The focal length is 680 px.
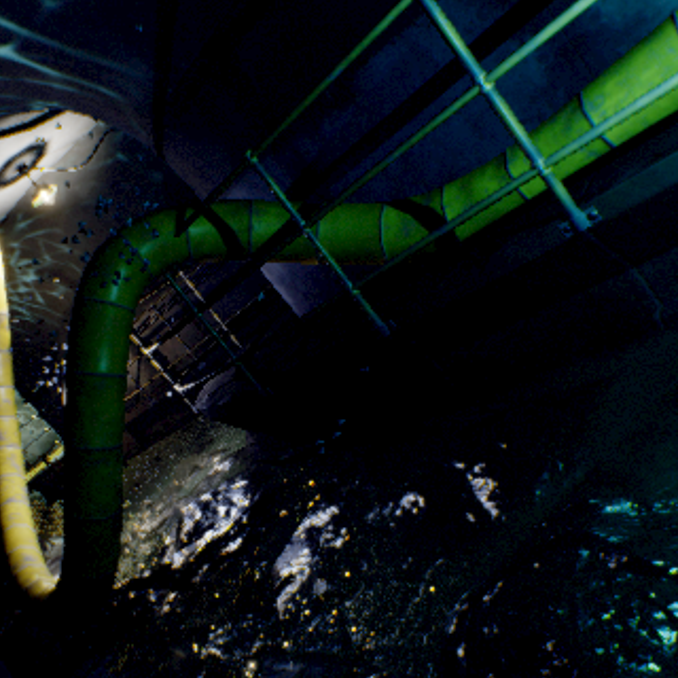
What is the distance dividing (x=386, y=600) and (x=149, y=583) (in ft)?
8.49

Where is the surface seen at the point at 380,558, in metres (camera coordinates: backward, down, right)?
(-3.47, 1.14, 0.19)

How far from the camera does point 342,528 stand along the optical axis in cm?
390

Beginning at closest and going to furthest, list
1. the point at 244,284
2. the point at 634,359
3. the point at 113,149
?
1. the point at 634,359
2. the point at 113,149
3. the point at 244,284

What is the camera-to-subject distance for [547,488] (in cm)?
303

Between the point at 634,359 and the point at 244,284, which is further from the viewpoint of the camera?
the point at 244,284

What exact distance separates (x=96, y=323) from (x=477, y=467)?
2.65 metres

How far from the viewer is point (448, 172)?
5.05 meters

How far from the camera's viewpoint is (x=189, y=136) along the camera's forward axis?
588 cm

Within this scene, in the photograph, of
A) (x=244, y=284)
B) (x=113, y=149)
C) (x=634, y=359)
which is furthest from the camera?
(x=244, y=284)

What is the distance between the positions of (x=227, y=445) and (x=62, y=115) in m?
4.79

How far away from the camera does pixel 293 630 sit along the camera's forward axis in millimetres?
3375

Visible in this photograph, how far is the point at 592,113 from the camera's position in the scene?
3.81 metres

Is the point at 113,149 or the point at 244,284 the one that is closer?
the point at 113,149

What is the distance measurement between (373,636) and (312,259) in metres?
2.66

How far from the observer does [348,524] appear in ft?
12.8

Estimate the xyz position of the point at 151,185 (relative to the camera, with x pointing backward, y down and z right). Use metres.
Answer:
(-11.48, -2.59, -3.27)

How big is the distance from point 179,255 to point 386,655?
2.99 metres

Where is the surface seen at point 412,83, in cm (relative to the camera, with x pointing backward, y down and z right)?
(-483, -169, 44)

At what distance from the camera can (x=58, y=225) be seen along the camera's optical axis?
1135 cm

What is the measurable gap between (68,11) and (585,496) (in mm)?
4942

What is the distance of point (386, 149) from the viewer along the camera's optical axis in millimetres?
5147
